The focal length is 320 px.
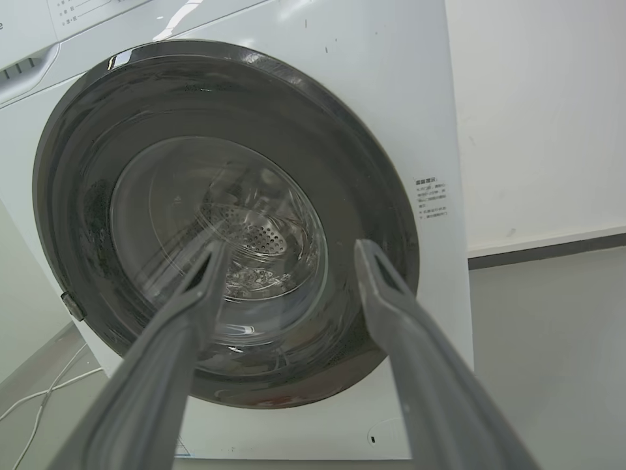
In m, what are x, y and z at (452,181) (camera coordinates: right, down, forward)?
(0.132, -0.051, 0.318)

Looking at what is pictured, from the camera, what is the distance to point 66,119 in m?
0.330

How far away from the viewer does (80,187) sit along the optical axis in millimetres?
372

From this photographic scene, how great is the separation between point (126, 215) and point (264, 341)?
257 millimetres

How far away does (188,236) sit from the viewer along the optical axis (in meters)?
0.446

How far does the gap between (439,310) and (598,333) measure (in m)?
0.572

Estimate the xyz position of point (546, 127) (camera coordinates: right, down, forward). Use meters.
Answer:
(0.533, -0.246, 0.761)

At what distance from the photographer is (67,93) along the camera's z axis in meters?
0.325

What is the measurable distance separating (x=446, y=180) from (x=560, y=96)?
640 mm

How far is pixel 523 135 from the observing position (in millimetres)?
774

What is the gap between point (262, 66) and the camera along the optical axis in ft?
0.907

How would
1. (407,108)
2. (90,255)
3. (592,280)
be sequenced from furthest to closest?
(592,280) → (90,255) → (407,108)

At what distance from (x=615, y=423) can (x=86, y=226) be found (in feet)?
2.850

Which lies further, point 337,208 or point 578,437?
point 578,437

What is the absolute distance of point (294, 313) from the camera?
0.436 meters

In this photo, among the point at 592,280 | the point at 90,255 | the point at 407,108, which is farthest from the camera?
the point at 592,280

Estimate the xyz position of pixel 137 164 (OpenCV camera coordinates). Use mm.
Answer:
(-214, -87, 375)

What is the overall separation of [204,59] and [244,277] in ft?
0.938

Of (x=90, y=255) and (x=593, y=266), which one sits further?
(x=593, y=266)

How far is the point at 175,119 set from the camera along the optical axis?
0.334m

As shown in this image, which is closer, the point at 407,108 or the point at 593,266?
the point at 407,108

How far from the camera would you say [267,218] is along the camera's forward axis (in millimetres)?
413

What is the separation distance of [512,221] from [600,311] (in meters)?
0.269
